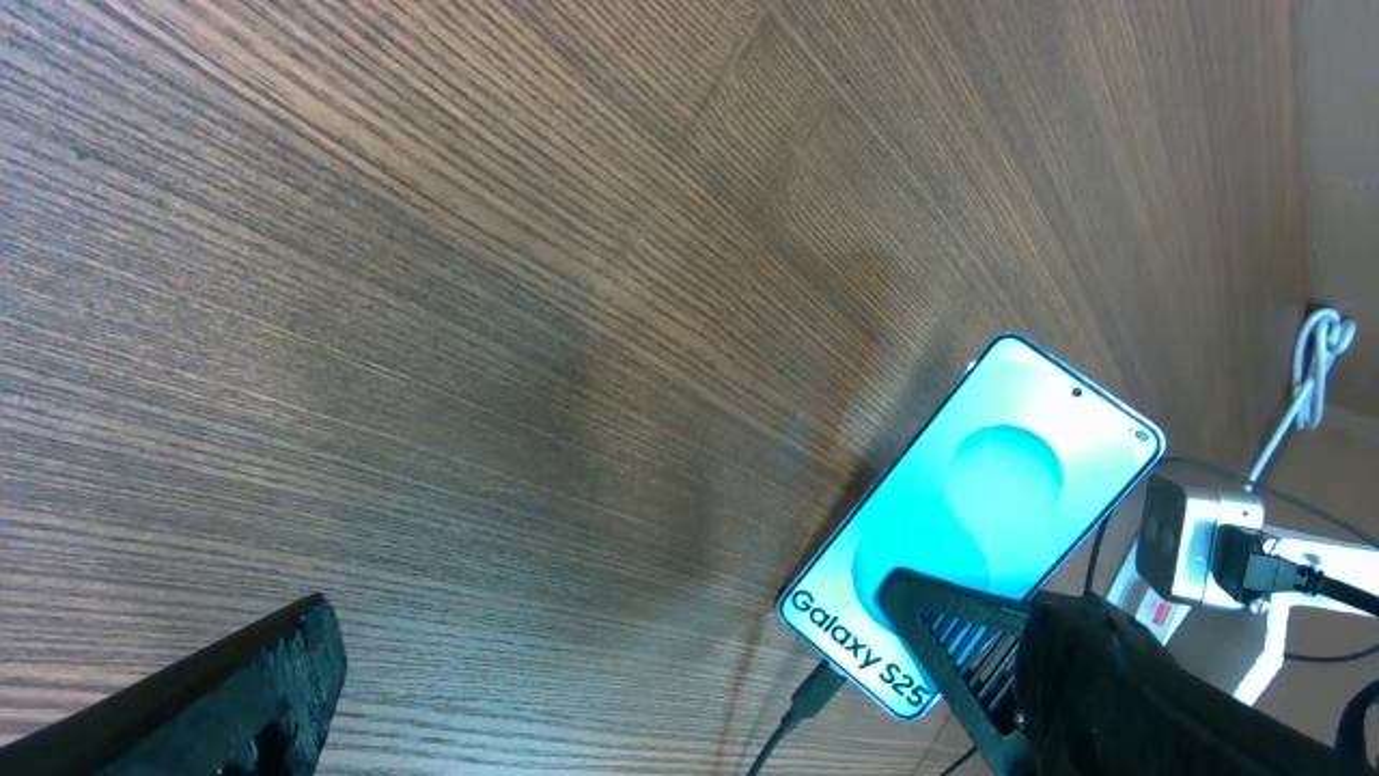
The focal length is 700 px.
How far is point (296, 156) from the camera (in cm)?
14.0
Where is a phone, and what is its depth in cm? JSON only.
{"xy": [1031, 451], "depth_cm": 25.0}
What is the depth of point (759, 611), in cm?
28.6
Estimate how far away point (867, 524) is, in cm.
27.1
